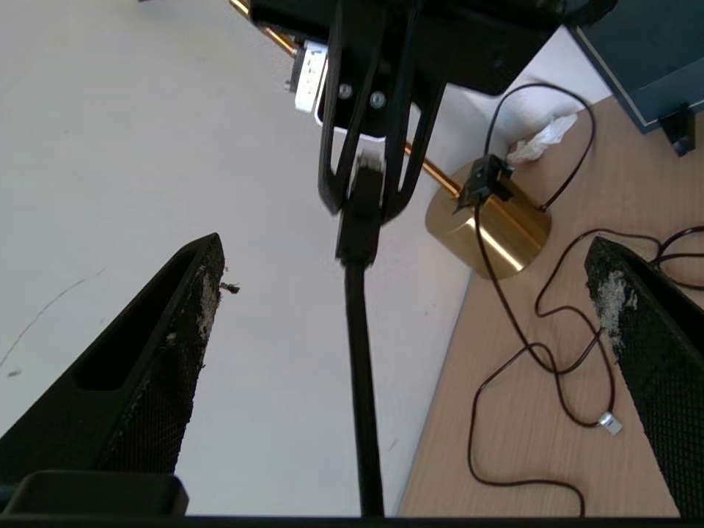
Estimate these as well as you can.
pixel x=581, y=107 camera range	66.0 cm.
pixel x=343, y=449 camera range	48.2 cm.
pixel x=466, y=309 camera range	60.9 cm.
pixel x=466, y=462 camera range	46.6 cm.
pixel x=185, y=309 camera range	10.6 cm.
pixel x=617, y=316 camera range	11.1 cm.
